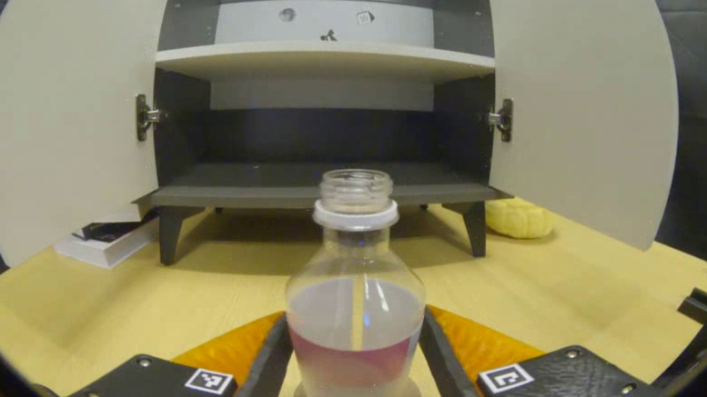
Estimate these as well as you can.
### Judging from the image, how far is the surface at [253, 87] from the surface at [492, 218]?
21.0 inches

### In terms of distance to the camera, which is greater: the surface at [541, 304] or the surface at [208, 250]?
the surface at [208, 250]

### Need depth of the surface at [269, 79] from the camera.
18.7 inches

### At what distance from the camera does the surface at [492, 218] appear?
19.5 inches

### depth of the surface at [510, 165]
14.0 inches

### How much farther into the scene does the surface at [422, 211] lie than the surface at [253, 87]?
5.2 inches

